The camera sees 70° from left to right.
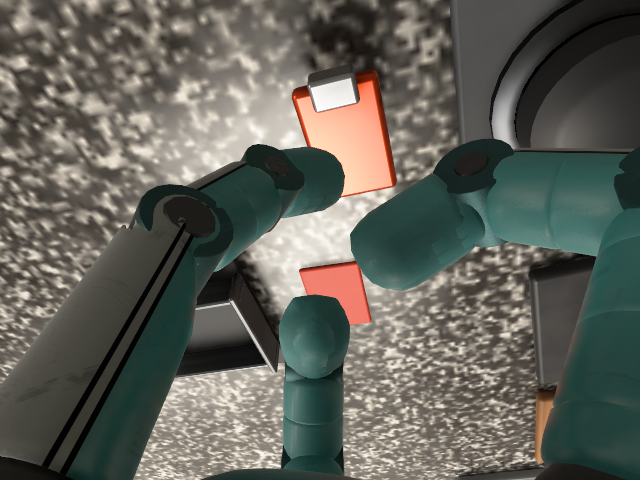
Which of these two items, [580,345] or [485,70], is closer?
[580,345]

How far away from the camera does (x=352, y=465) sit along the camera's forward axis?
0.538 m

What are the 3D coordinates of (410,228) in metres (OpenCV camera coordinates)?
(0.018, -0.002, 0.092)

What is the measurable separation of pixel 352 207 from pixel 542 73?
0.404 ft

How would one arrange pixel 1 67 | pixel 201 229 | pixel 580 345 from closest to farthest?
1. pixel 580 345
2. pixel 201 229
3. pixel 1 67

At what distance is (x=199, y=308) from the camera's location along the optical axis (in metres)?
0.306

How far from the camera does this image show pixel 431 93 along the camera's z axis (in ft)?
0.761

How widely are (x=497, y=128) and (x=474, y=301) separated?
15.0 cm

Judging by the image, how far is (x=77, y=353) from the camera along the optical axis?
0.059 m

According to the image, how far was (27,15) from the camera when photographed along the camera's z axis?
0.210 m

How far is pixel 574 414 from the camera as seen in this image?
2.16 inches

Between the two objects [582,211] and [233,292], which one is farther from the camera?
[233,292]

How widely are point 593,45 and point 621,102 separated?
0.026 metres

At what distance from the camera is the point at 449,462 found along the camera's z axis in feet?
1.735

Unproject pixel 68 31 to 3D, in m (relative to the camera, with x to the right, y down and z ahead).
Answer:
(-0.117, -0.097, 0.214)

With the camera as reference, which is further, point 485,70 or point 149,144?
point 149,144

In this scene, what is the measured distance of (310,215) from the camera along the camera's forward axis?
28.6cm

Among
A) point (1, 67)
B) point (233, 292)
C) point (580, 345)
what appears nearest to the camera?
point (580, 345)

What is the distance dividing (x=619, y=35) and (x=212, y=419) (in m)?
0.450

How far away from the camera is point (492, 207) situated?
89 millimetres

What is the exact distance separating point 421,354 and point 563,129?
0.235m

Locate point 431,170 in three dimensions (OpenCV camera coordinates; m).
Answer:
(0.064, -0.040, 0.263)

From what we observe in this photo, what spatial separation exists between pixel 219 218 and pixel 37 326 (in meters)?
0.352
